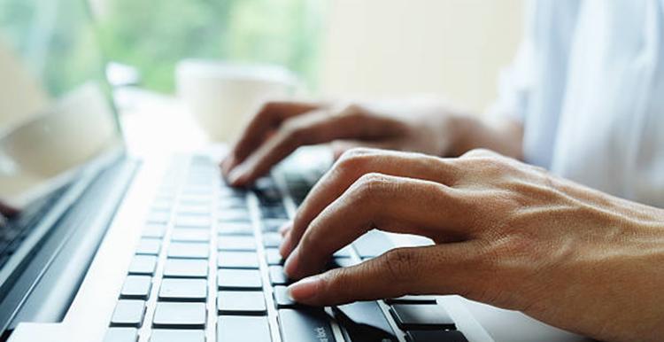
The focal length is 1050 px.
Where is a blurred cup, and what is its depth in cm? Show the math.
Position in the image: (229, 92)
Edges: (181, 97), (298, 83)
Span in pixels = sqrt((298 - 181)**2 + (97 - 83)**2) = 118 px
True span ~ 11.0 cm
Depth = focal length * true span / span in pixels = 1050 * 11.0 / 118 = 97.9 cm
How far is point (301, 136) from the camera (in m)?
0.767
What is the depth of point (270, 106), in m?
0.799
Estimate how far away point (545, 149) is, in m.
0.894
